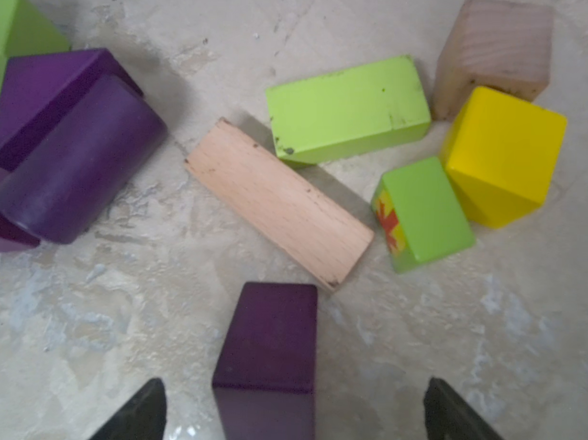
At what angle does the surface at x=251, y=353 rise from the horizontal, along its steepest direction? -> 42°
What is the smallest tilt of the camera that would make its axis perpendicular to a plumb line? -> 74°
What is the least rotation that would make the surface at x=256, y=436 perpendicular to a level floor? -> 43°
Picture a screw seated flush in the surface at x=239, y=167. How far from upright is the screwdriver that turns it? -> 5°
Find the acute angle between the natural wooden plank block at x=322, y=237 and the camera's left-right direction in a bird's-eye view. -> 39°
